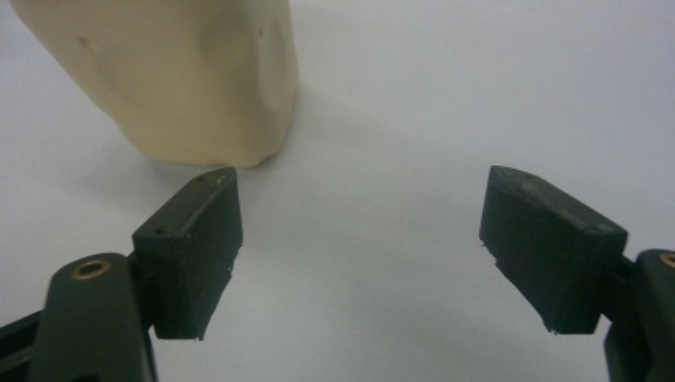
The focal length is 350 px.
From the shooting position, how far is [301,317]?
14.4cm

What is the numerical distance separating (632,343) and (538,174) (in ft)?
0.42

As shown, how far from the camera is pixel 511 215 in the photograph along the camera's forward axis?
8.9cm

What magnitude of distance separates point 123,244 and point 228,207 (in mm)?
105

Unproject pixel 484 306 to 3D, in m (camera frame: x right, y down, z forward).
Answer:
(0.061, 0.048, 0.143)

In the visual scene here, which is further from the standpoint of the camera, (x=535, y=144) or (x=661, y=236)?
(x=535, y=144)

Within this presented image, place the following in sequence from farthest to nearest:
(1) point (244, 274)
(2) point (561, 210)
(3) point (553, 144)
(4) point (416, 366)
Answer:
(3) point (553, 144)
(1) point (244, 274)
(4) point (416, 366)
(2) point (561, 210)

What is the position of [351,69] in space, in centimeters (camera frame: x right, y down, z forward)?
(0.9, -7.8, 22.2)

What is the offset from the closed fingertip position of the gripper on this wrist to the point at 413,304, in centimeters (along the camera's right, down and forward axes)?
(2.3, 4.1, 3.2)

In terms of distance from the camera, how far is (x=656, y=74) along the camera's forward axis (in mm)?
210

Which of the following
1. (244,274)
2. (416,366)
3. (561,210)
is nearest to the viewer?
(561,210)

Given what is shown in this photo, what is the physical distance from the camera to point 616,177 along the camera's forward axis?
0.17 metres

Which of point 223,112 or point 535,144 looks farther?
point 535,144

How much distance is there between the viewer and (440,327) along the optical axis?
14.0cm

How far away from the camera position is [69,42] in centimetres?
11.6

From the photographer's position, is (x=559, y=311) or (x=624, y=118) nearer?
(x=559, y=311)

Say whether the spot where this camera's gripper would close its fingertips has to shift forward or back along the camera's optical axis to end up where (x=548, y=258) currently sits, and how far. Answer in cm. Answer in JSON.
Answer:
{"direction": "back", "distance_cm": 3.5}

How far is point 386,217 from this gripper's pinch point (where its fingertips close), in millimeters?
57

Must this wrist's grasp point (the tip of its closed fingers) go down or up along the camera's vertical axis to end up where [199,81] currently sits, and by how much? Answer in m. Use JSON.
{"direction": "up", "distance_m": 0.046}

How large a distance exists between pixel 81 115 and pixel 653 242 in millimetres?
310

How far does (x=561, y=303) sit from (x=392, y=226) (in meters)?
0.09

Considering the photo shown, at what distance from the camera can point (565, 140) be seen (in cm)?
18.6

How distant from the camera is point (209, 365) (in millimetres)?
136

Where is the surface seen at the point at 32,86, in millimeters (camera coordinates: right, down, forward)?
(-198, -68, 224)

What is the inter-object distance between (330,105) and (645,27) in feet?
0.73

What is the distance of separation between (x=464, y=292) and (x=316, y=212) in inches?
2.97

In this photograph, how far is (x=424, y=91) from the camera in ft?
0.69
